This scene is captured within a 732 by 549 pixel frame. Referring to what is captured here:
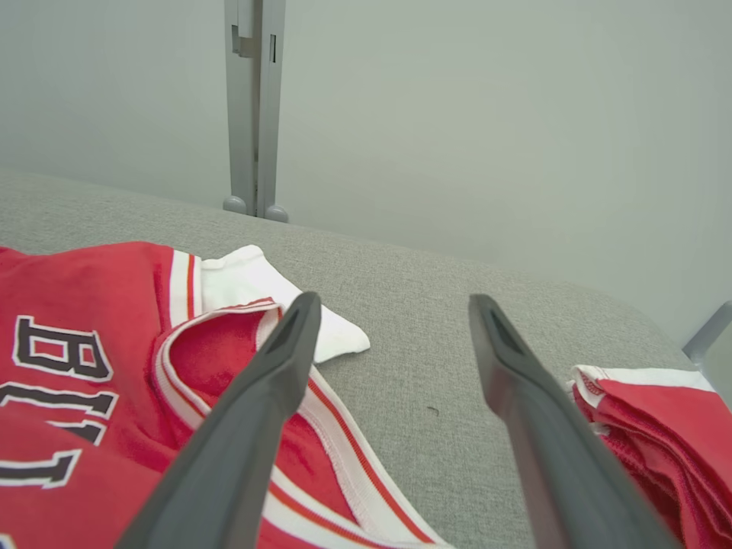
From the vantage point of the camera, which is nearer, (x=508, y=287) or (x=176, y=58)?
(x=508, y=287)

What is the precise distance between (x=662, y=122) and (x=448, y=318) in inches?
20.97

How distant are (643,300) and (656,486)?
2.268 ft

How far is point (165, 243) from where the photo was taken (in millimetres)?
324

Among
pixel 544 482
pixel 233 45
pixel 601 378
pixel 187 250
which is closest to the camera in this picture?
pixel 544 482

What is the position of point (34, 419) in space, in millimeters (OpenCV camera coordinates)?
(-136, 60, 154)

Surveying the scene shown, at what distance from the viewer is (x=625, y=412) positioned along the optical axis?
181mm

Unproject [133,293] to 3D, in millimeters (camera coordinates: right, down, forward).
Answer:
(-133, 11, 219)

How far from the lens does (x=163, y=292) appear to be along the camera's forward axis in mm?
231

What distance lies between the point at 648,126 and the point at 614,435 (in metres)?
0.567

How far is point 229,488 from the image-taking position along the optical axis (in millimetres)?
62

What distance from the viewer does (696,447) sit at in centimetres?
15.3

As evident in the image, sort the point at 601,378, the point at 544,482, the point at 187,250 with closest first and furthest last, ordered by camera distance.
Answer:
the point at 544,482
the point at 601,378
the point at 187,250

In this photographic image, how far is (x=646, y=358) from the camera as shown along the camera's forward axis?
30.4cm

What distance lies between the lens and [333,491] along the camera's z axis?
0.171 meters

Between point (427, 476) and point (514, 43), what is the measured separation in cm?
56.2

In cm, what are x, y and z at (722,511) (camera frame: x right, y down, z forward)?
(14.0, 9.3, 13.5)

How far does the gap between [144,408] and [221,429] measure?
137mm

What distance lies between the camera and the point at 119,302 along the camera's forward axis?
21.2 centimetres

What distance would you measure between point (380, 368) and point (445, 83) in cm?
47.0

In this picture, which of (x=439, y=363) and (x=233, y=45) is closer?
(x=439, y=363)

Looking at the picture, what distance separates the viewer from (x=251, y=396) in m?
0.077

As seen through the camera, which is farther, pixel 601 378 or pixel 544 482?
pixel 601 378
